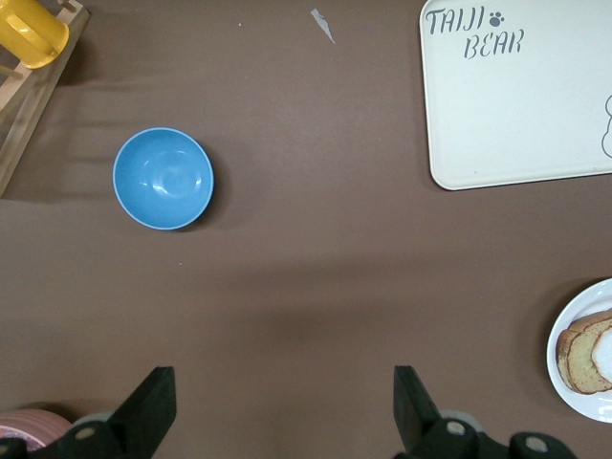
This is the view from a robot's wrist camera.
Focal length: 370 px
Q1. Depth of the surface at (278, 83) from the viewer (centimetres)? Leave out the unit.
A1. 52.1

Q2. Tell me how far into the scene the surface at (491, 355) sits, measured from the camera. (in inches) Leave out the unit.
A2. 22.0

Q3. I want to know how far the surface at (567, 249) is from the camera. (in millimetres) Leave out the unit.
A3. 538

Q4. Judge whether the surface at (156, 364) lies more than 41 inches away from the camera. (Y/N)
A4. N

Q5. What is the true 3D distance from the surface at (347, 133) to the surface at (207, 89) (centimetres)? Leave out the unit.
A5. 20.9

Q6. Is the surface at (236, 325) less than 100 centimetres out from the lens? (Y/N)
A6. Y

